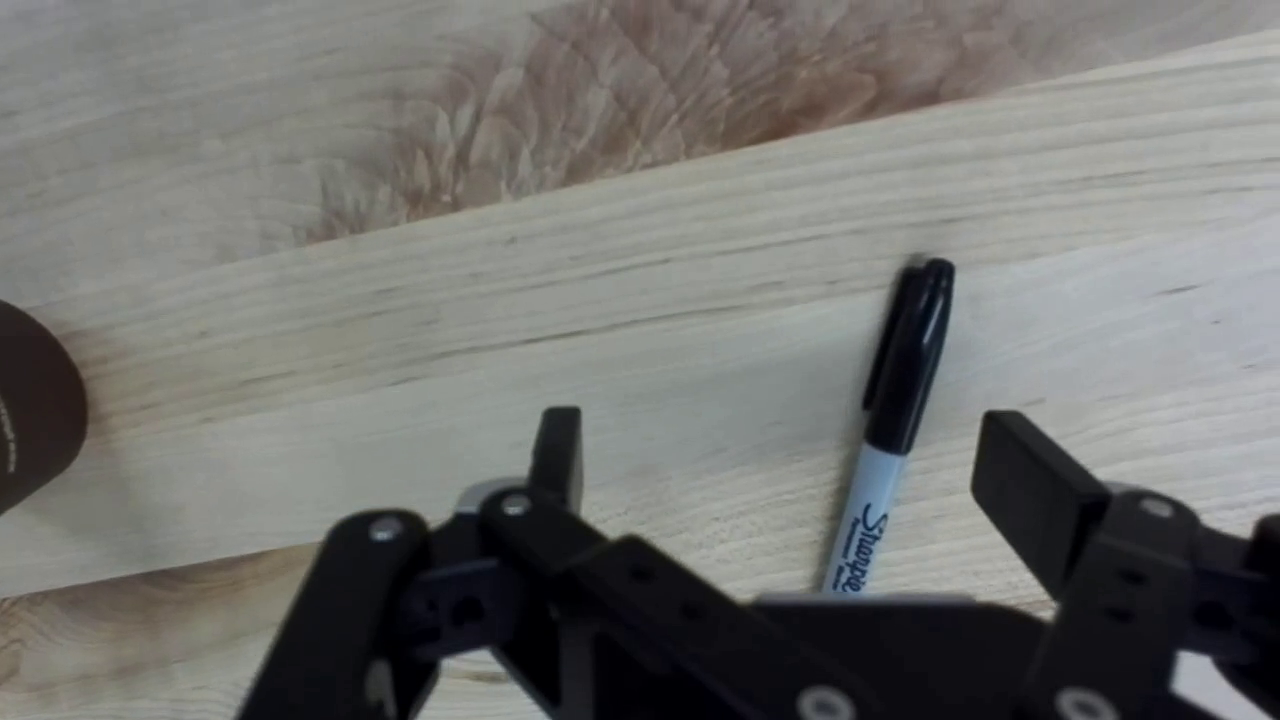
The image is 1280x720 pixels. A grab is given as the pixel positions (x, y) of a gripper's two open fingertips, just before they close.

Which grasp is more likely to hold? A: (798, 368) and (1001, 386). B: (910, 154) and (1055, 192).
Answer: A

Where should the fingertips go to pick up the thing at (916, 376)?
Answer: [[820, 418], [944, 444]]

